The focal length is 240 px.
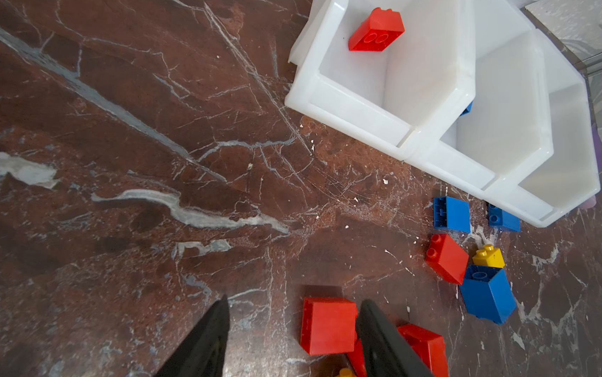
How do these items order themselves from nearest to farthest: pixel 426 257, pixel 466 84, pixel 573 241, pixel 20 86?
pixel 20 86 < pixel 466 84 < pixel 426 257 < pixel 573 241

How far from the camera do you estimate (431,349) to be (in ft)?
0.649

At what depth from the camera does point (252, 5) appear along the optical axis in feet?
0.657

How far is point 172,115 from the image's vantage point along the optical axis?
161 millimetres

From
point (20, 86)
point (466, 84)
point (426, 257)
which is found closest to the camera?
point (20, 86)

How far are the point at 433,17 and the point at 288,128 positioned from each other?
16.8 centimetres

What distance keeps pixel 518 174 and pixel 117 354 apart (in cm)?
35.4

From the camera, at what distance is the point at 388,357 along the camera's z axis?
0.227 feet

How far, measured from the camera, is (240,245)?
171 mm

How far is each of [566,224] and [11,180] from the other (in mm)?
662

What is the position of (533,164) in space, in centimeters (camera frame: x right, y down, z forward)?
(22.6, -2.2, 23.8)

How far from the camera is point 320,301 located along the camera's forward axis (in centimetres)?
17.8

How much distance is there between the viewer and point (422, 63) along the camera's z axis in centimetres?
21.7

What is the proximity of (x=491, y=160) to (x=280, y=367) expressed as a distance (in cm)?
27.7

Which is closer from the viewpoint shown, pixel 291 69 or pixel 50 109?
pixel 50 109

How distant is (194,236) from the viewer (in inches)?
6.23

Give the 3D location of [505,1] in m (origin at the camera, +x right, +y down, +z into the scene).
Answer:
(0.205, -0.176, 0.238)

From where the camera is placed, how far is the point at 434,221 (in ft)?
0.875

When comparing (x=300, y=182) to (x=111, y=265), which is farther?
(x=300, y=182)

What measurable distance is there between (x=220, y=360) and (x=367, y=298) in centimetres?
15.8

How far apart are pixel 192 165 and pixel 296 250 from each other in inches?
3.87

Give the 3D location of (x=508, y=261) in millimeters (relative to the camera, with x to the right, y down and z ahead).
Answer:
(268, 87, 320)
